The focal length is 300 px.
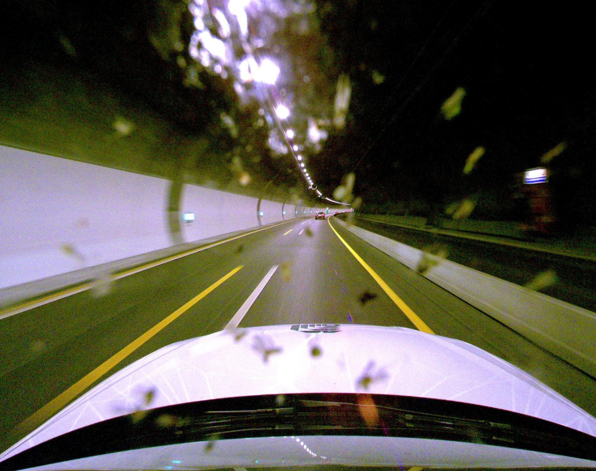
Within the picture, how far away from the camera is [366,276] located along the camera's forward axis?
6.89m

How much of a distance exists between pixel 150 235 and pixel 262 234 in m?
8.54

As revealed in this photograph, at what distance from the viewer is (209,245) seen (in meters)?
14.3

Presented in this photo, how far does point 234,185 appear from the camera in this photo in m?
23.3

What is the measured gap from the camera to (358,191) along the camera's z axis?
66340 millimetres

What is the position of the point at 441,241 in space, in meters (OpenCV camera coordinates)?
(6.80, 0.28, 14.14)

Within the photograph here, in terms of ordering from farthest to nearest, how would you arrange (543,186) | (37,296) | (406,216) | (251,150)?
(406,216)
(251,150)
(543,186)
(37,296)

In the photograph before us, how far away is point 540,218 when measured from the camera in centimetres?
1191

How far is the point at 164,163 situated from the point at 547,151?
15.9 meters

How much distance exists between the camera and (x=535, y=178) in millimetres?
11276

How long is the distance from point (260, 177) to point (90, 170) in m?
20.5

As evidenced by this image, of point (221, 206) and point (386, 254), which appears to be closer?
point (386, 254)

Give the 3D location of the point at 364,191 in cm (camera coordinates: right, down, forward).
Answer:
(1301, -859, 5801)

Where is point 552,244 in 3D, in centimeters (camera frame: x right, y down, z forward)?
(992, 34, 1143)

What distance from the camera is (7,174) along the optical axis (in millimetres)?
6844

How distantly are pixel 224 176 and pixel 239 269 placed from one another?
13.4m

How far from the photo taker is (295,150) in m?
28.9

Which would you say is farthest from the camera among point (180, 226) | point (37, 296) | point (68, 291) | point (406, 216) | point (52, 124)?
point (406, 216)

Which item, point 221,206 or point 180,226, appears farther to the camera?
point 221,206

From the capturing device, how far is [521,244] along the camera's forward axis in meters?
12.1

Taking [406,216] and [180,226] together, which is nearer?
[180,226]

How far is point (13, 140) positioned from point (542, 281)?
1163 cm

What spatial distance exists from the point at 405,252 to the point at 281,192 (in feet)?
125
